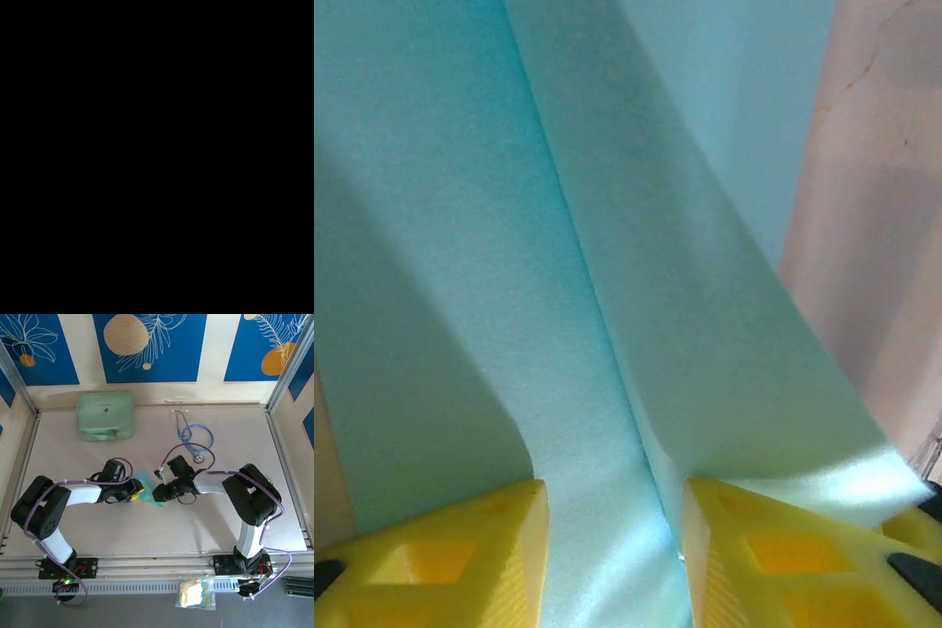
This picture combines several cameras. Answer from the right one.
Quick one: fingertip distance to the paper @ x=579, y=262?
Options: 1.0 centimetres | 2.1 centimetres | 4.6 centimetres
4.6 centimetres
